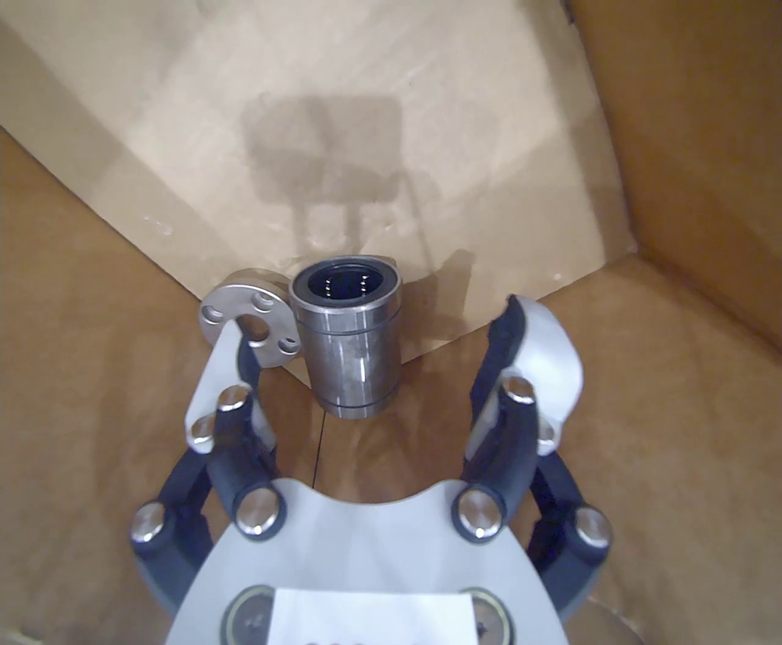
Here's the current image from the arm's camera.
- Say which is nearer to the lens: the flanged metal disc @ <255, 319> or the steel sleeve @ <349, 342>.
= steel sleeve
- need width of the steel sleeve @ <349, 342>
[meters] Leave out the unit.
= 0.043
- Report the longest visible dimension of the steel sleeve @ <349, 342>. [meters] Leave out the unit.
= 0.079
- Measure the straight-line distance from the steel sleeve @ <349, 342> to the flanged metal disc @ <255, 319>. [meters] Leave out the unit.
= 0.064
